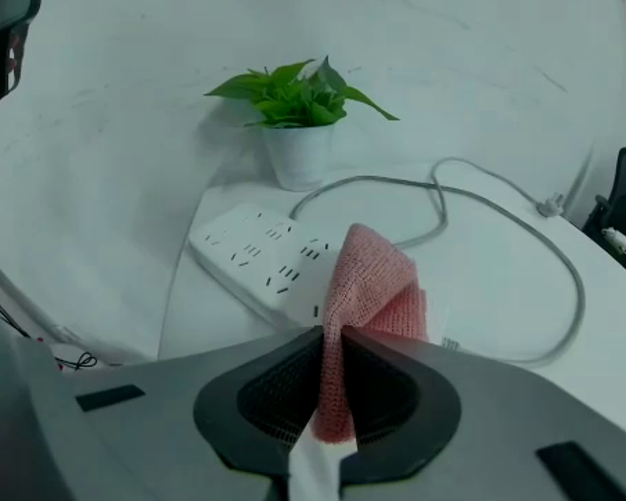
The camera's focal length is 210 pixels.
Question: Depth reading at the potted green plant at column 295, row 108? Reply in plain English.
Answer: The potted green plant at column 295, row 108 sits 21.4 cm from the camera.

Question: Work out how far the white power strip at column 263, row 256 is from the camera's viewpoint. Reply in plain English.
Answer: The distance between the camera and the white power strip at column 263, row 256 comes out to 17.5 cm.

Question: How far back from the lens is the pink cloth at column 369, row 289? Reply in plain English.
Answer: Measured from the camera, the pink cloth at column 369, row 289 is 10.0 cm away.

